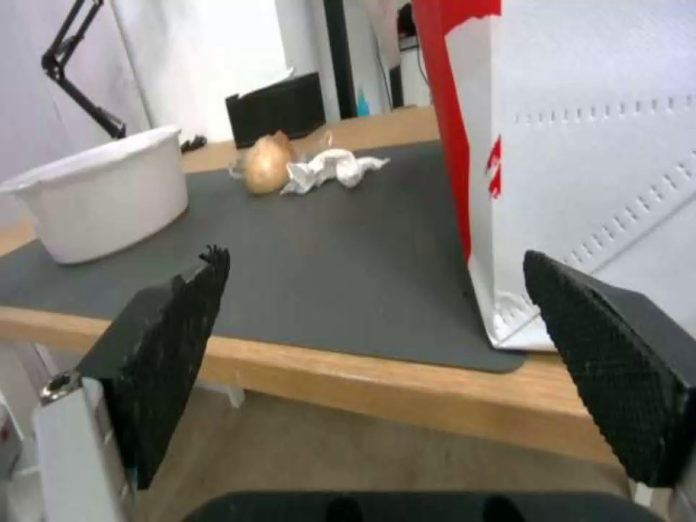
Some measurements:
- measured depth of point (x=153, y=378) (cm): 7.9
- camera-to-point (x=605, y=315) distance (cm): 8.5
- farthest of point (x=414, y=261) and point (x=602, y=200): point (x=414, y=261)
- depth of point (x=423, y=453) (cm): 103.1
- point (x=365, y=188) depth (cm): 45.7
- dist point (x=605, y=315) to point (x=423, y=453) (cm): 104.5
